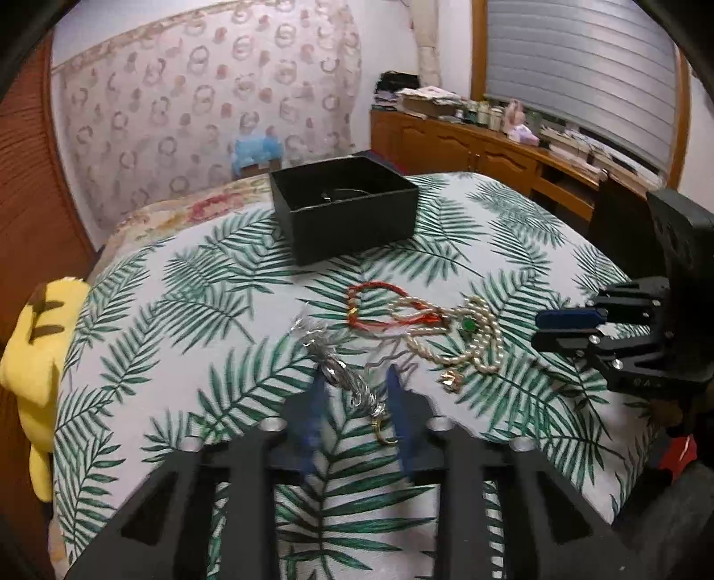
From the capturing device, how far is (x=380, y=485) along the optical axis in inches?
4.76

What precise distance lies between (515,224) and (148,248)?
0.49 meters

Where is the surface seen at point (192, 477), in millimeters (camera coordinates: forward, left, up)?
(51, 43, -45)

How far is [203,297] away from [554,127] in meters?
1.95

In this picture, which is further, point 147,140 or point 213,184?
point 213,184

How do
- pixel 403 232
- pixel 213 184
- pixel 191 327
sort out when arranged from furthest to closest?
pixel 213 184 > pixel 403 232 > pixel 191 327

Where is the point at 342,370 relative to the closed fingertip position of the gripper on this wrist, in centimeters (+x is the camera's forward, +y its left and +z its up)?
(0.1, 0.6, 0.2)

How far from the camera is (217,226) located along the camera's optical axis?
30.4cm

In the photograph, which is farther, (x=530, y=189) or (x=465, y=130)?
(x=465, y=130)

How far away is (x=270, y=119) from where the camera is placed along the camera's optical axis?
5.357ft

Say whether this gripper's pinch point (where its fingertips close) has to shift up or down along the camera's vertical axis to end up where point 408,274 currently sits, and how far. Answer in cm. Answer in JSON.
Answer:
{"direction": "up", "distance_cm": 6.1}

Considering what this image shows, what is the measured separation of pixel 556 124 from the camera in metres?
1.07

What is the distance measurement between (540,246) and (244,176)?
1870mm

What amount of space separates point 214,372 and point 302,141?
2.14 metres

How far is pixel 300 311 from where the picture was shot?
0.21m

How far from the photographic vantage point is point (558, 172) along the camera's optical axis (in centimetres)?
96.6

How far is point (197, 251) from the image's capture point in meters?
0.27

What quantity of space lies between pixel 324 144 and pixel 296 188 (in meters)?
1.98

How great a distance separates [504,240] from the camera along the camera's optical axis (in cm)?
28.2

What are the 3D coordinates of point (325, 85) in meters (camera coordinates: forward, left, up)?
(1.590, 0.233, 1.651)

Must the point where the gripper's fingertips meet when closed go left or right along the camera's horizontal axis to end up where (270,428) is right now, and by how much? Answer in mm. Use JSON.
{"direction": "left", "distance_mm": 26}

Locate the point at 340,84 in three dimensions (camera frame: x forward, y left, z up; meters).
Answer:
(1.618, 0.123, 1.696)

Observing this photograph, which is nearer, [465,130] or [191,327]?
[191,327]

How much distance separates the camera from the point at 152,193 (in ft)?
4.89

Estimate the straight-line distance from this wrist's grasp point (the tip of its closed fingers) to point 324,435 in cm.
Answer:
4.5

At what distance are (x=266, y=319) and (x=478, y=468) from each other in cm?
17.9

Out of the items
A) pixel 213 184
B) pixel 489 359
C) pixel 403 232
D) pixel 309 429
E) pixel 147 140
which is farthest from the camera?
pixel 213 184
